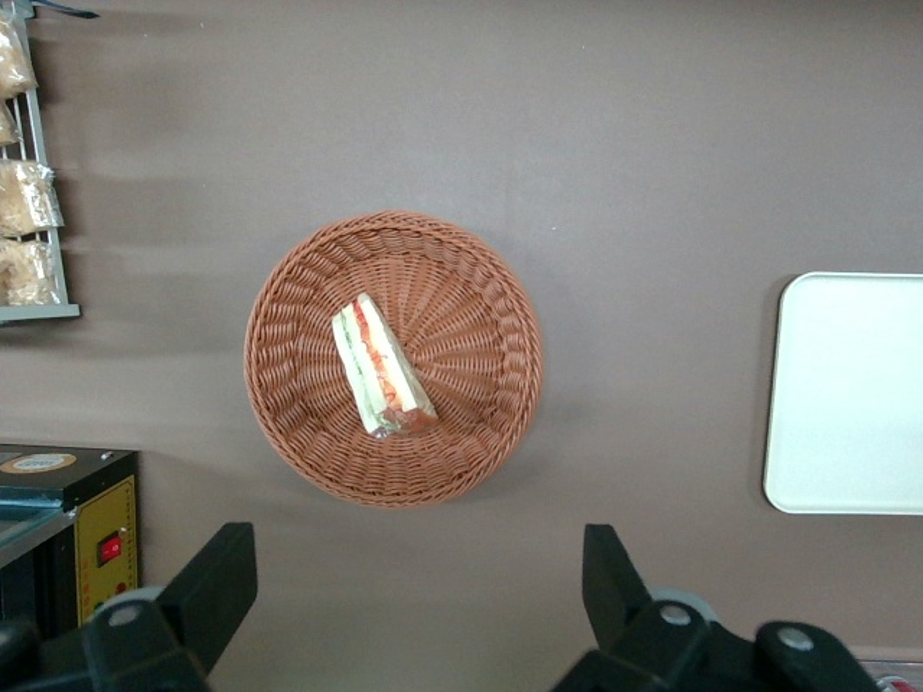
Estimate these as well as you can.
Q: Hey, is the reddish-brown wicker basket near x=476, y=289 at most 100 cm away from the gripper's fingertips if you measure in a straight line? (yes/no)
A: Yes
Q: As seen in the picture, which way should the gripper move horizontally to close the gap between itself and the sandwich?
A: Left
